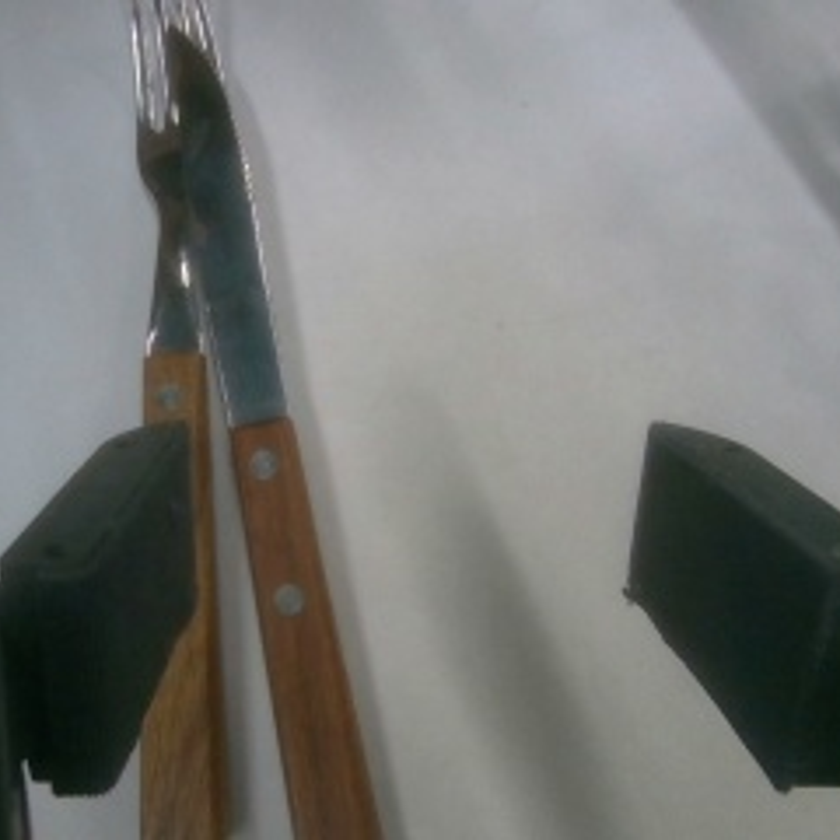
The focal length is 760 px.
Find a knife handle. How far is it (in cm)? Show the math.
Location: (327, 782)
Edges: (265, 641), (333, 626)
Size in pixels = sqrt((333 - 265)**2 + (641 - 626)**2) = 70 px
Actual size ~ 1.3 cm
Depth = focal length * actual size / size in pixels = 760 * 1.3 / 70 = 14.1 cm
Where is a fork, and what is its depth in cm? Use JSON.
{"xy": [183, 743], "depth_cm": 14.2}
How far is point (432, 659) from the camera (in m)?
0.152
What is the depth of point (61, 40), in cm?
20.3
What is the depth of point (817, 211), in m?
0.168
